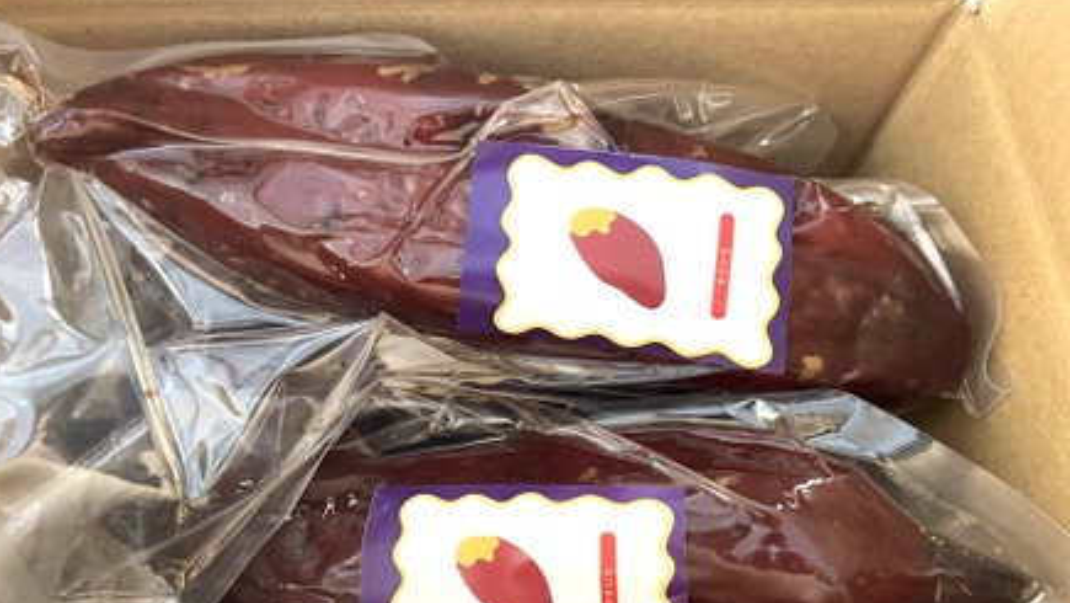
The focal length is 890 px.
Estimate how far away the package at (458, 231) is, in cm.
21.1
